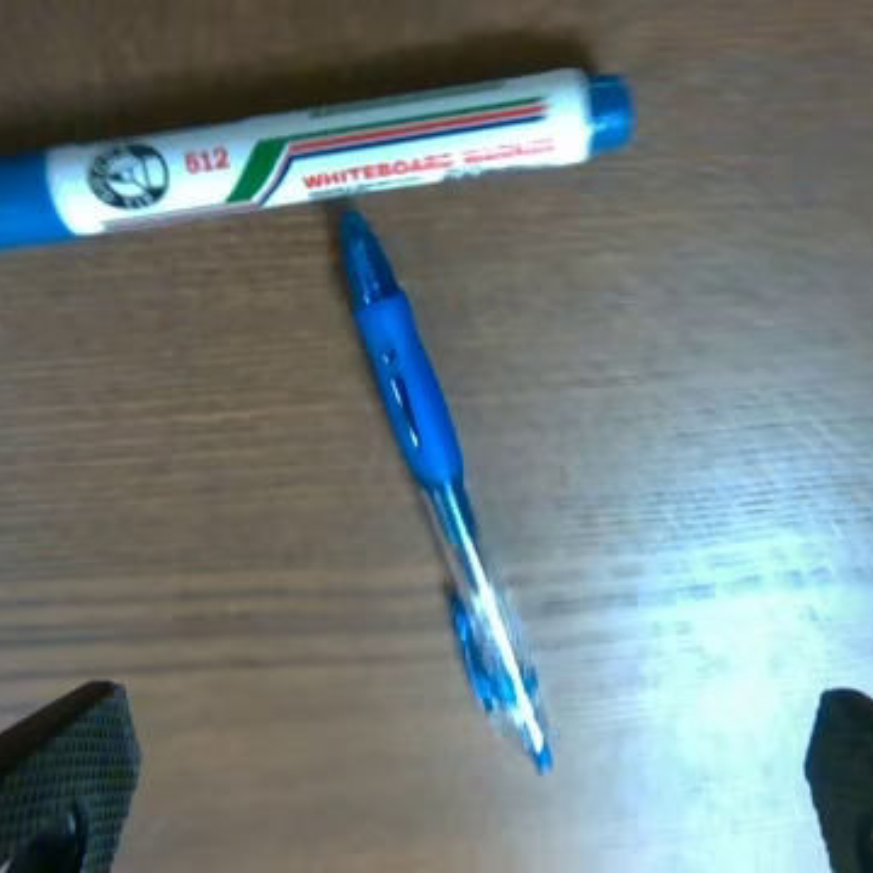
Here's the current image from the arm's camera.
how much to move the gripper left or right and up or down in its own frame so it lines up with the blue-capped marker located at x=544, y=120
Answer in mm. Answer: Go 12mm to the right and 64mm up.
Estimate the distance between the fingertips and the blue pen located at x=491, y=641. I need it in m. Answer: roughly 0.094m
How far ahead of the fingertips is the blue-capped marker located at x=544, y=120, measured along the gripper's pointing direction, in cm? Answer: Approx. 7.5cm.
